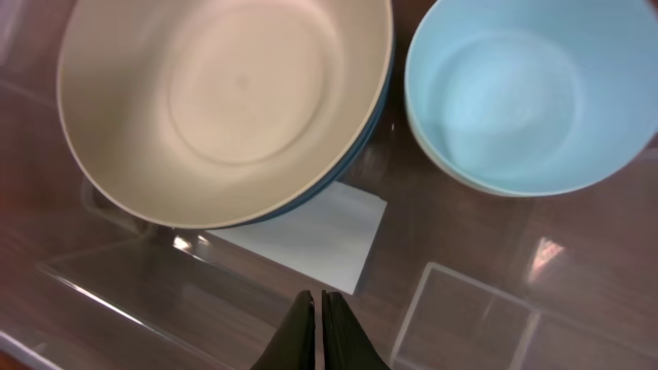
<question>i need the depth for point (47, 17)
In cm, please.</question>
<answer>30.7</answer>
<question>Report the depth value at point (412, 348). In cm, please.</question>
<answer>22.8</answer>
<question>Estimate the depth separation of point (379, 144) relative to point (521, 117). In cm, please.</question>
<answer>3.8</answer>
<question>For point (507, 352) and point (641, 141), how much farther from the camera is the first? In cm, please.</question>
<answer>6.5</answer>
<question>what depth is point (217, 58) at
In cm, please.</question>
<answer>23.7</answer>
